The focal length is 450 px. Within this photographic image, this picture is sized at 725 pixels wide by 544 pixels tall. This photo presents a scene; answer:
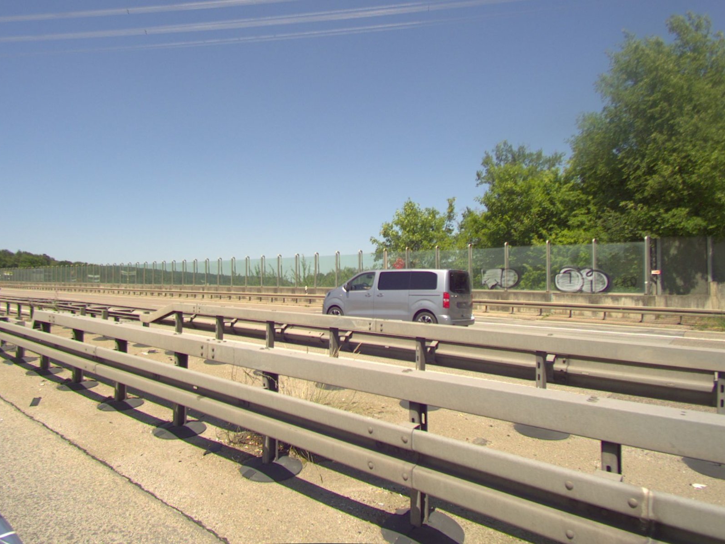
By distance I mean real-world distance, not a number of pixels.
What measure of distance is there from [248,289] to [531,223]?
22.3 meters

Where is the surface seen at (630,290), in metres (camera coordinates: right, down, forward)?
(11.88, 0.80, 21.18)

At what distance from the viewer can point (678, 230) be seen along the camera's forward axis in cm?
2171

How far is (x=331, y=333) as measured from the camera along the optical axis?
6566 millimetres

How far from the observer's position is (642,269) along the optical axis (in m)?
21.0

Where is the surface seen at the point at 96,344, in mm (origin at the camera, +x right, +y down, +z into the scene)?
(-5716, 1519, 9296)

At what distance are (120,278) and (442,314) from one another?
5036 centimetres

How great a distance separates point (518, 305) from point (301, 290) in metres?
23.6

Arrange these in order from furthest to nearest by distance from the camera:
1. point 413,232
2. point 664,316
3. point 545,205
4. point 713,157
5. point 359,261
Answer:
point 413,232, point 359,261, point 545,205, point 664,316, point 713,157

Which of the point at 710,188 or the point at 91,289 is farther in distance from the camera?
the point at 91,289

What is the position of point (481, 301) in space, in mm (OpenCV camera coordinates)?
(2988, 719, 11686)

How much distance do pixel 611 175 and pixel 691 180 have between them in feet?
18.6

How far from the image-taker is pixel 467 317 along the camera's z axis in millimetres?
11905

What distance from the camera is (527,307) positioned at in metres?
11.0

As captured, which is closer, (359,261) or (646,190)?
(646,190)

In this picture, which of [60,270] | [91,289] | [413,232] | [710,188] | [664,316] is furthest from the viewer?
[60,270]

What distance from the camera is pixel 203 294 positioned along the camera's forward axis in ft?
127

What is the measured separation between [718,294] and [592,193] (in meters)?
7.51

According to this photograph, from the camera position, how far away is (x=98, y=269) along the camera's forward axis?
181 feet

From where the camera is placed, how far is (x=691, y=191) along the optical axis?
20.7 meters

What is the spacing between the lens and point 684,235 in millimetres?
21669

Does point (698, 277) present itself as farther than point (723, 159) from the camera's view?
Yes

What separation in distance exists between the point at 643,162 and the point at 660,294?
5.97 m
